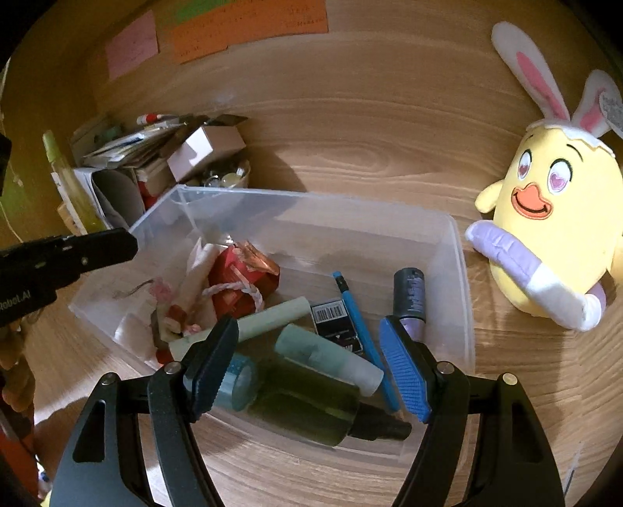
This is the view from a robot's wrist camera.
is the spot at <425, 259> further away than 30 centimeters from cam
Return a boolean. false
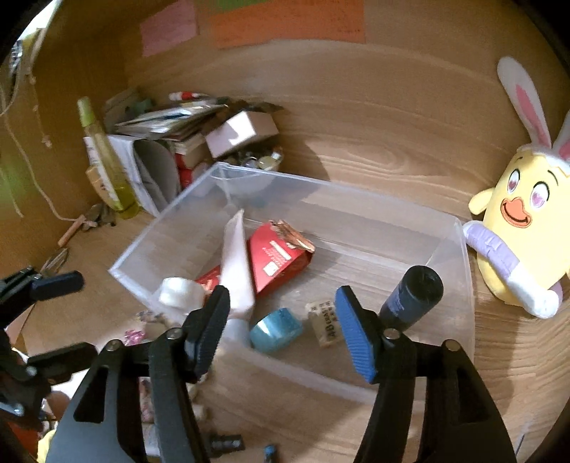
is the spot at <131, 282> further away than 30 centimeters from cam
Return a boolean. false
